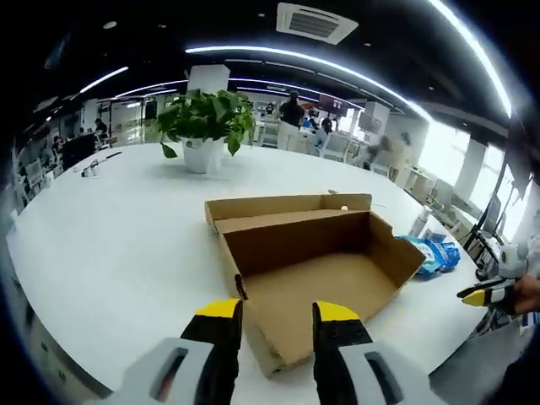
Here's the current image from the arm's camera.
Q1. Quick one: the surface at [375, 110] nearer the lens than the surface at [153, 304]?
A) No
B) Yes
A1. A) No

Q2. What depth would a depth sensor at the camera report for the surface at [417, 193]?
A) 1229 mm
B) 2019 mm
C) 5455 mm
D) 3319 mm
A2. D) 3319 mm

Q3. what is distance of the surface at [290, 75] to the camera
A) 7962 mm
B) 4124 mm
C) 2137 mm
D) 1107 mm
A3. B) 4124 mm

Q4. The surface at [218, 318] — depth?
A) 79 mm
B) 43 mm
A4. A) 79 mm

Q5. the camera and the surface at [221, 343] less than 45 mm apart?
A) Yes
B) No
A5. B) No

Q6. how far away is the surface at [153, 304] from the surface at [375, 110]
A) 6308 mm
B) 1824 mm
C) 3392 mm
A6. A) 6308 mm

